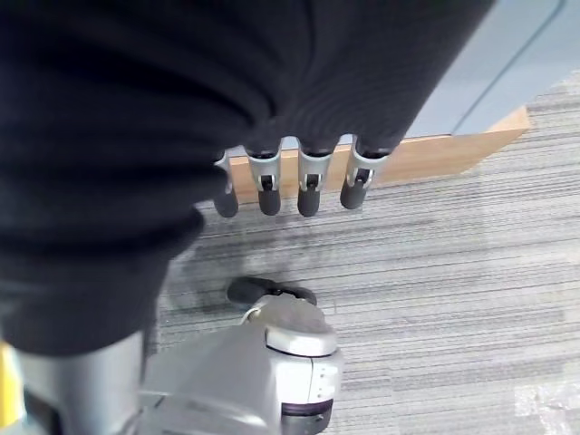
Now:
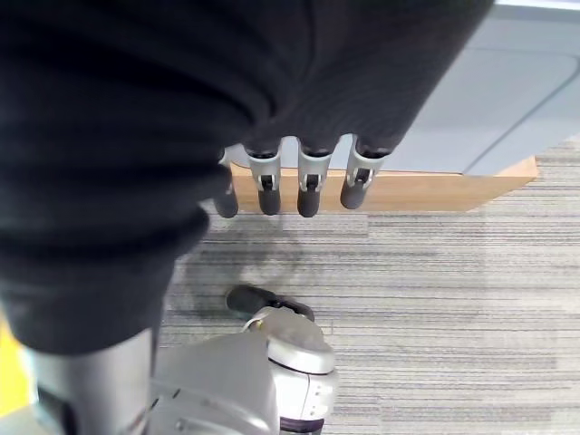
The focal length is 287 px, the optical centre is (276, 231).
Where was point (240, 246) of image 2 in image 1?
[234, 238]
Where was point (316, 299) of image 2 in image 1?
[317, 281]
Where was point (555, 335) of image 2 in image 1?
[560, 288]
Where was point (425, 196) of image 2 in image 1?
[416, 163]
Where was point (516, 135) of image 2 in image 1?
[501, 89]
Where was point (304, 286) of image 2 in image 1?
[303, 270]
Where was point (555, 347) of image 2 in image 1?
[562, 300]
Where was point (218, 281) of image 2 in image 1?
[216, 275]
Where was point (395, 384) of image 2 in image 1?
[404, 355]
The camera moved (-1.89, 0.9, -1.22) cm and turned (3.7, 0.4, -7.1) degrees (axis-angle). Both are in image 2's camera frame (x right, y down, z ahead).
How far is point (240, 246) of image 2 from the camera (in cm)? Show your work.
Same point in image 1: (234, 238)
Lens distortion: small
Corrected for the turn = (234, 238) rotated by (-3.7, -0.4, 7.1) degrees = (230, 251)
Shift in x = 230 - 240 = -10 px
Pixels from centre = 230 - 276 = -46 px
Depth = (focal length * move right - pixels from centre * move ahead) / shift = (287 * (-1.89) - (-46) * (-1.22)) / (-10) = (-542.43 - 56.12) / (-10) = -598.55 / (-10) = 59.9 cm
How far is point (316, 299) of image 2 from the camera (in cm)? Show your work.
Same point in image 1: (317, 281)
Lens distortion: small
Corrected for the turn = (317, 281) rotated by (-3.7, -0.4, 7.1) degrees = (308, 305)
Shift in x = 308 - 316 = -8 px, too small to triangulate
Estimated depth ≈ 56.8 cm
